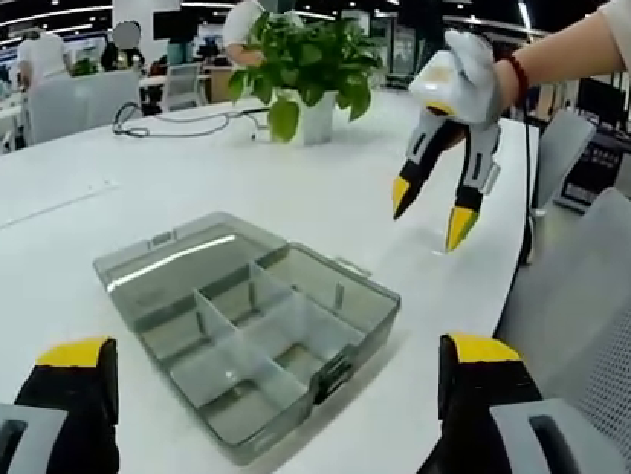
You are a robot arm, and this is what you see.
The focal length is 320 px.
Tell me the distance from the camera to the surface at x=446, y=106. Reply in plain English.
I'd estimate 240 millimeters.
Hey, which is nearer the camera, the surface at x=280, y=419 or the surface at x=346, y=208? Reply in plain English.
The closer one is the surface at x=280, y=419.
What is the depth value of the surface at x=258, y=84? Reply in plain English.
Its depth is about 631 millimeters.
